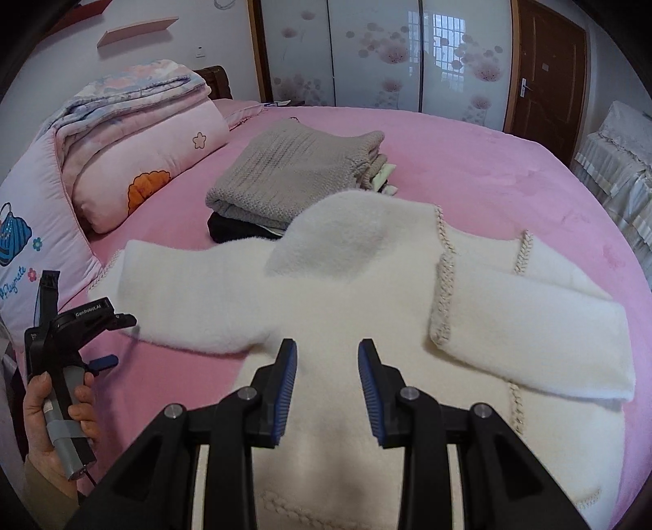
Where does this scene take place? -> It takes place in a bedroom.
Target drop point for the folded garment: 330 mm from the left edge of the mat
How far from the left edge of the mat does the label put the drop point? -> 330 mm
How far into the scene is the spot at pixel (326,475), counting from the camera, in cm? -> roughly 16.1 cm
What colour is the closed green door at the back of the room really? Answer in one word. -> Brown
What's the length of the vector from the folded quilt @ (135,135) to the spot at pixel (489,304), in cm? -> roughly 89.2 cm
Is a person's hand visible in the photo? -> Yes, at the left.
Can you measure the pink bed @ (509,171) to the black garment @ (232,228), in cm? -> roughly 78.5 cm
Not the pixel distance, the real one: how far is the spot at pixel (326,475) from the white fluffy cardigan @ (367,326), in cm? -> roughly 15.3 cm
